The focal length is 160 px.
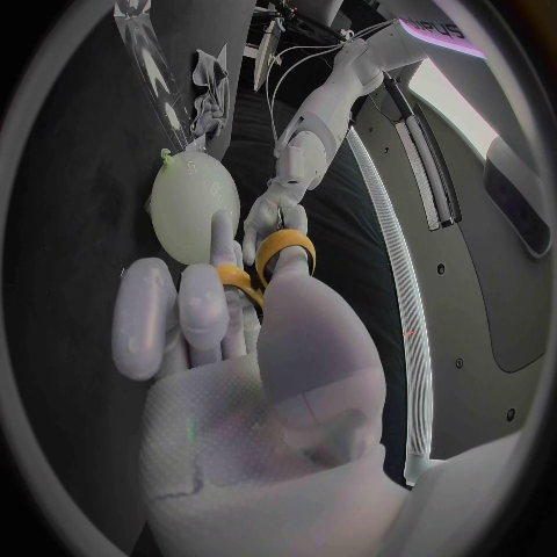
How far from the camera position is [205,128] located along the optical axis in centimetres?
32.7

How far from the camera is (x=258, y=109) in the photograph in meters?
1.473

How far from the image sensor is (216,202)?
207 mm

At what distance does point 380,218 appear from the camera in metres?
1.515

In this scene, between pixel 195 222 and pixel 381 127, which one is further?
pixel 381 127

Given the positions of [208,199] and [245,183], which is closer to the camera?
[208,199]

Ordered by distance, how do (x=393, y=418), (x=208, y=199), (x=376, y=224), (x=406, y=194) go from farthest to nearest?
(x=376, y=224) > (x=406, y=194) > (x=393, y=418) > (x=208, y=199)

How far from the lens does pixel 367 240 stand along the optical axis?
132.9 centimetres

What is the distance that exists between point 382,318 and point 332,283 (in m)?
0.575

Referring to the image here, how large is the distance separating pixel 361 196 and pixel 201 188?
74.58 inches

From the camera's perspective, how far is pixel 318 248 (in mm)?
1054

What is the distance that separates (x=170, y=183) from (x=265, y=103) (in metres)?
2.254

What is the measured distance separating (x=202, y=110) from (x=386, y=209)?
186.3 centimetres

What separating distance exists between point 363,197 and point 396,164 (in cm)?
52.7

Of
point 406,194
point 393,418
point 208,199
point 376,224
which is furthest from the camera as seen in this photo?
point 376,224

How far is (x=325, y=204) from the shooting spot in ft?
4.067

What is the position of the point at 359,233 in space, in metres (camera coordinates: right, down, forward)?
(0.791, -0.326, 1.307)

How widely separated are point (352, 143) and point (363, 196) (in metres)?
1.039

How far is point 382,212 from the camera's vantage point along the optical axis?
1.485m

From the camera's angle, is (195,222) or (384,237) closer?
(195,222)

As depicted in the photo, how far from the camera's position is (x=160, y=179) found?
6.87 inches

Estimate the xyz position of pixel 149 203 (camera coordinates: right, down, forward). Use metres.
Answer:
(-0.209, -0.099, 0.201)

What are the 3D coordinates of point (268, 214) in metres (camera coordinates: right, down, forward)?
(-0.008, -0.077, 0.229)
